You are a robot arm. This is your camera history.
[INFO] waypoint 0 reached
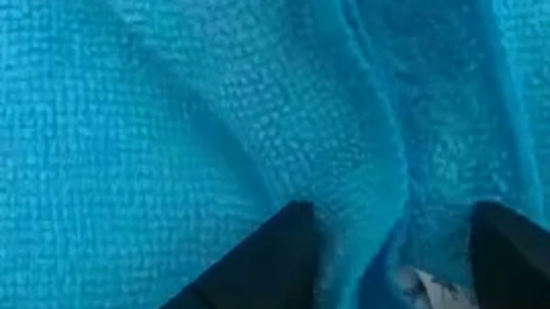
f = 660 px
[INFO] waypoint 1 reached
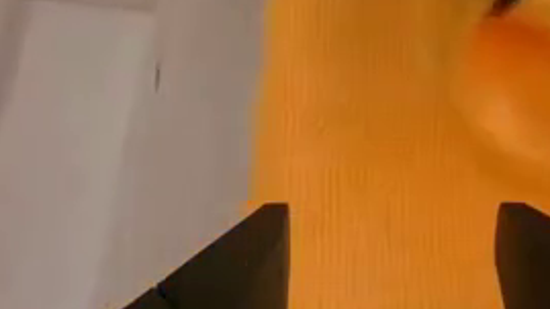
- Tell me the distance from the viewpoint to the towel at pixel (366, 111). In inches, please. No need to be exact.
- Depth: 7 inches.
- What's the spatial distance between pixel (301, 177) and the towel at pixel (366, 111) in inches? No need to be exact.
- roughly 1 inch
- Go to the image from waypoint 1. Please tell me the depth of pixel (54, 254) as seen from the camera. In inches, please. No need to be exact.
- That's 8 inches.
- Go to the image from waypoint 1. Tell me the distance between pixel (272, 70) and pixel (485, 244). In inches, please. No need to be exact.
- My estimate is 3 inches.
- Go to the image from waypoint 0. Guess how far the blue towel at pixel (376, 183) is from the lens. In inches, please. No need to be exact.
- 4 inches, roughly.
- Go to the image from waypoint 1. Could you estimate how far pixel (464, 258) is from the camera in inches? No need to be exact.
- Somewhere near 7 inches.
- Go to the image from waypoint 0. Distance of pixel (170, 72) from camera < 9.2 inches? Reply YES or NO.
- YES
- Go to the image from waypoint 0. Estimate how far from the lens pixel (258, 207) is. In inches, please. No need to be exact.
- Close to 4 inches.
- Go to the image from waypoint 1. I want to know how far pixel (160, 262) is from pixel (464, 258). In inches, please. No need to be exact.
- 3 inches
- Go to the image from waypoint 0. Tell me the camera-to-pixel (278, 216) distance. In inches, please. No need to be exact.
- Approximately 4 inches.
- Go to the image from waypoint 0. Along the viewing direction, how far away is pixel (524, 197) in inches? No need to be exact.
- Its depth is about 4 inches.
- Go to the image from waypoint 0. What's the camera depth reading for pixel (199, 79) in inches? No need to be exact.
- Approximately 4 inches.
